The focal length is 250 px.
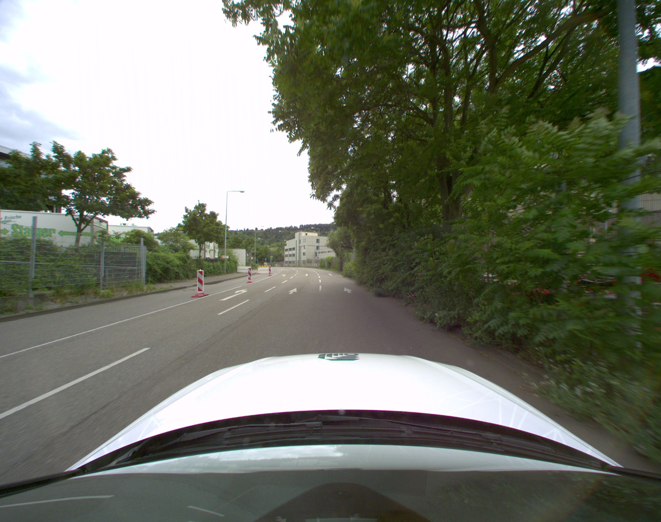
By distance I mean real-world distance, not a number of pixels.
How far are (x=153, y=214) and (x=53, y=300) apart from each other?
25.3 feet

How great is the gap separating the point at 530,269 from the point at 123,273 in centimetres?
1547

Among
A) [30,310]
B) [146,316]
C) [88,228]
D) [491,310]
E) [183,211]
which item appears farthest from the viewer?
[183,211]

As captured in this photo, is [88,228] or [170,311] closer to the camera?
[170,311]

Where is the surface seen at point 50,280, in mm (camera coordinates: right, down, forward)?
(-10230, 750, 8887)

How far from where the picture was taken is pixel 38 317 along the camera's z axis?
7.71 metres

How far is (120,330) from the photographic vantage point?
595 cm

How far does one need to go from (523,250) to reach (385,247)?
768 centimetres

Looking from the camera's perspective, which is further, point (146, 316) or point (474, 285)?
point (146, 316)

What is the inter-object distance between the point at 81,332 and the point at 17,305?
444 cm

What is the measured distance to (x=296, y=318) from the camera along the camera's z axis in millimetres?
7134

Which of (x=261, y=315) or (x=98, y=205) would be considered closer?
(x=261, y=315)

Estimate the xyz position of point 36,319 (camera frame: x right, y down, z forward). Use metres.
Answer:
(-9.03, 1.78, 7.47)

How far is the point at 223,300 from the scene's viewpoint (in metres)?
10.8

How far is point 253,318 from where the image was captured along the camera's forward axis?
7.08 meters

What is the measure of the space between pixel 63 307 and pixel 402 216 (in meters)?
14.9

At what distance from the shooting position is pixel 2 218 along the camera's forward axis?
1346 cm

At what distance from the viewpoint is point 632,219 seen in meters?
2.86

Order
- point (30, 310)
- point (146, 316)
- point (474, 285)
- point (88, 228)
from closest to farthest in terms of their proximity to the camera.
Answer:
1. point (474, 285)
2. point (146, 316)
3. point (30, 310)
4. point (88, 228)

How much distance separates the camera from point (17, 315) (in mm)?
7458

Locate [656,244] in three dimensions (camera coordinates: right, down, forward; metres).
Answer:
(3.21, -0.15, 2.47)

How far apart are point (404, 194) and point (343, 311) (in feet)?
13.8

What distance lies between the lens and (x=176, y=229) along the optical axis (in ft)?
88.5
